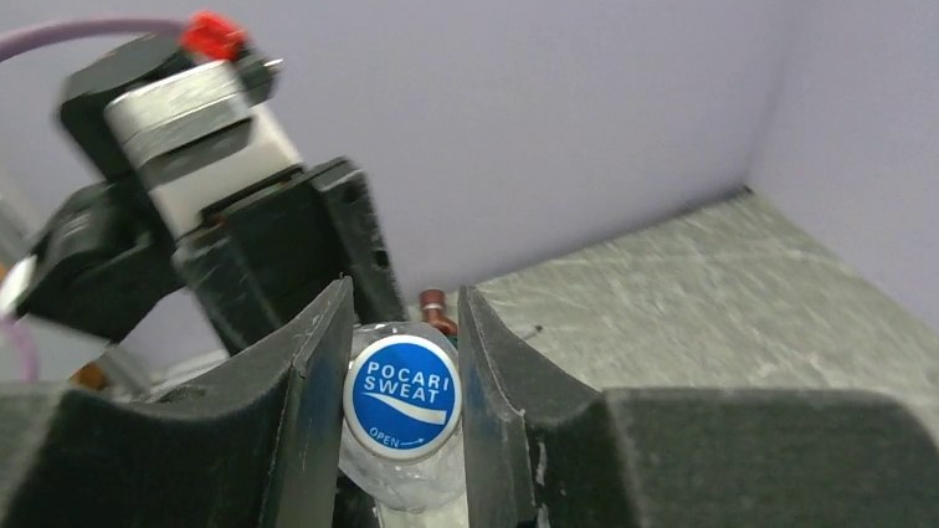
Which way should the red cap at x=214, y=37 be pushed to move it toward the middle of the photo, right or left?
=> right
If the bottle cap at x=400, y=382 were packed so it is in the same image column as the red cap at x=214, y=37, would that mean pushing it left?
=> yes
Is `depth(the red cap at x=214, y=37) - depth(the bottle cap at x=400, y=382)` positive or negative?
=> positive
